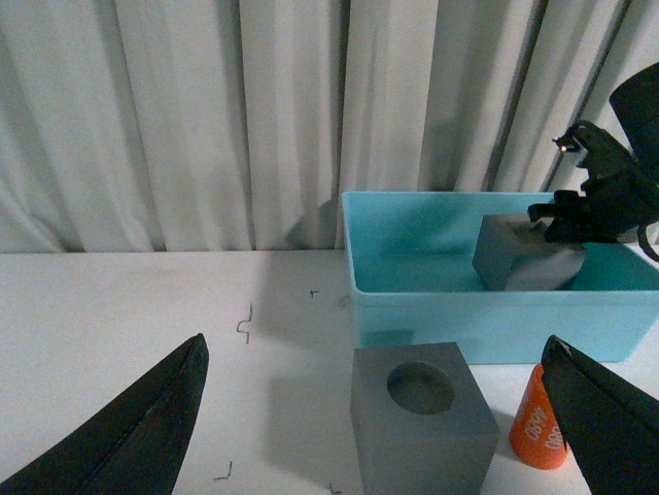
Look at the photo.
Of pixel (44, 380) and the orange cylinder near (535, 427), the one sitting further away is pixel (44, 380).
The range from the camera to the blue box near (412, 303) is 37.6 centimeters.
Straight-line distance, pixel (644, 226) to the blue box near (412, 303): 21.0 centimeters.
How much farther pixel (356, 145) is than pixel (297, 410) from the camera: 14.2 centimeters.
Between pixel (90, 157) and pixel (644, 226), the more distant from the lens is pixel (90, 157).
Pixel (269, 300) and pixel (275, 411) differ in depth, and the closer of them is pixel (275, 411).
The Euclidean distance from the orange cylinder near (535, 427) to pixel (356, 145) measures 36.9 centimeters.
